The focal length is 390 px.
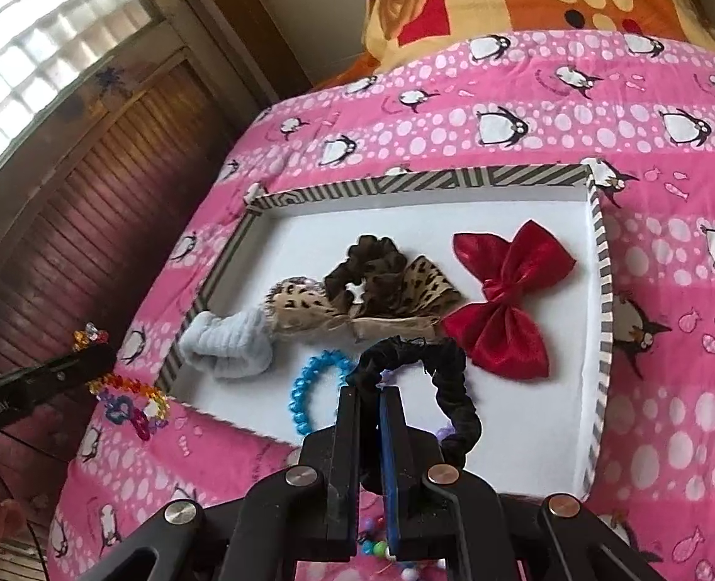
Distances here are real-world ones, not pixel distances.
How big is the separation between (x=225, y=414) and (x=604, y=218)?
336 mm

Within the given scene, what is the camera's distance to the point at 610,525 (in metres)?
0.142

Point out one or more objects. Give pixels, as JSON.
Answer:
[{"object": "pink quilt", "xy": [703, 294]}]

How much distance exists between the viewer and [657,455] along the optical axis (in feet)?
0.493

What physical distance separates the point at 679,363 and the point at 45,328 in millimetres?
690

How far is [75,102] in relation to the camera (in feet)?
1.381

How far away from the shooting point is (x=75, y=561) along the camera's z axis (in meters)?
0.254

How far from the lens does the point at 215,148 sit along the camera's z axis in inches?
27.19

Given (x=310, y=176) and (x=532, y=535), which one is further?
(x=310, y=176)

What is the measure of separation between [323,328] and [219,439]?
0.129 metres

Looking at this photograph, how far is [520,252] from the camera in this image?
23.9cm

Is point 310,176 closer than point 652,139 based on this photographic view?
No

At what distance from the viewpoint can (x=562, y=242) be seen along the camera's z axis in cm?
25.2

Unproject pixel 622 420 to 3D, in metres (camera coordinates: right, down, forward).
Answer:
(0.149, 0.072, 0.172)

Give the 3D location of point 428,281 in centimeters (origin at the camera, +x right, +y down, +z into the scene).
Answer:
(5.1, -0.6, 27.8)

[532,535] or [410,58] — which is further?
[410,58]

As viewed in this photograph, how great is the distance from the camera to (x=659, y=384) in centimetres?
17.1

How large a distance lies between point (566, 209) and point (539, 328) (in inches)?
4.16
